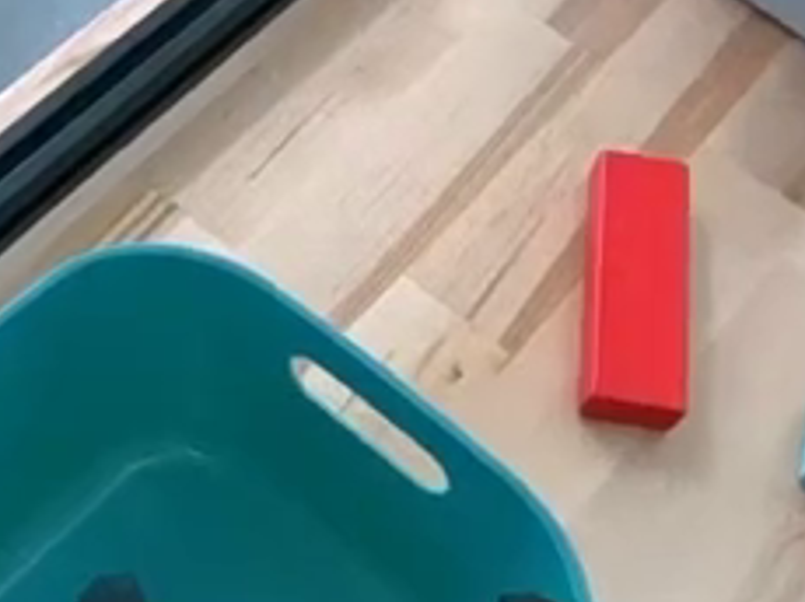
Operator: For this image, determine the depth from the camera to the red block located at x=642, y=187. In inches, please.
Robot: approx. 14.2 in
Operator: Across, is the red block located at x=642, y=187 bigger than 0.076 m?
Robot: no
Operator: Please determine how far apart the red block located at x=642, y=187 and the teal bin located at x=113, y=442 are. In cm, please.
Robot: approx. 18.6 cm
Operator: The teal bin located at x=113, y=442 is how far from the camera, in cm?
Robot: approx. 31.3 cm
